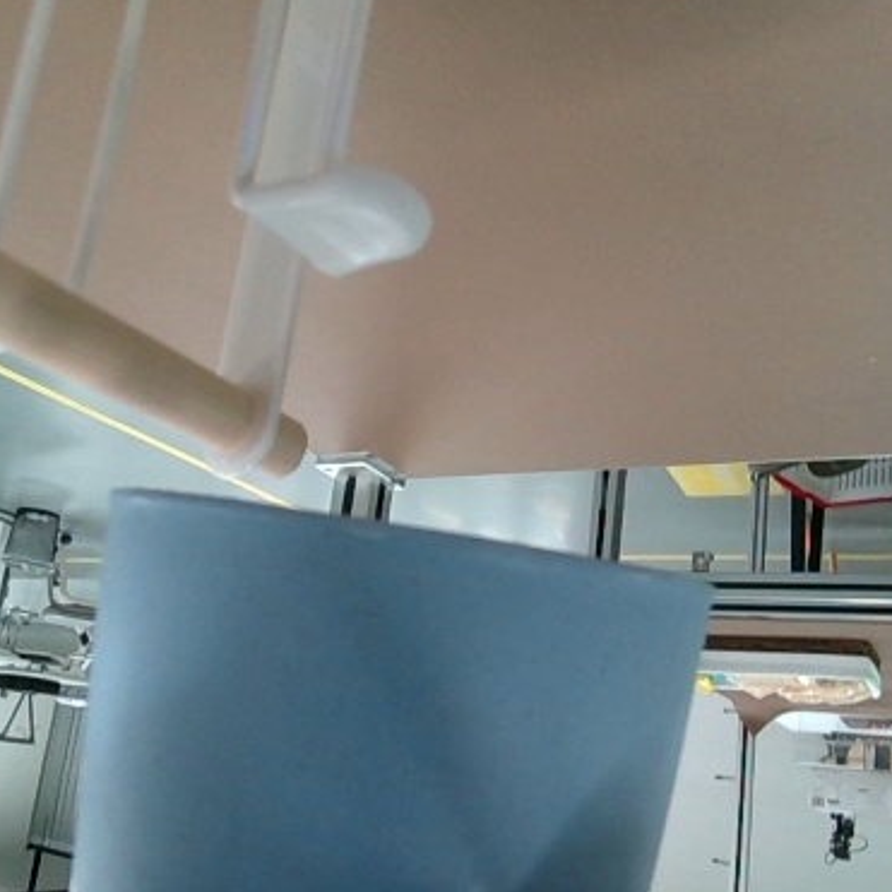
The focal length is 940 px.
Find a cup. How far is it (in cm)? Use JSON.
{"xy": [371, 813], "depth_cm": 12.7}
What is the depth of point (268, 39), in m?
0.156
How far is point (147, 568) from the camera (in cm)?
13.5
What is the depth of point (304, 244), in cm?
14.5
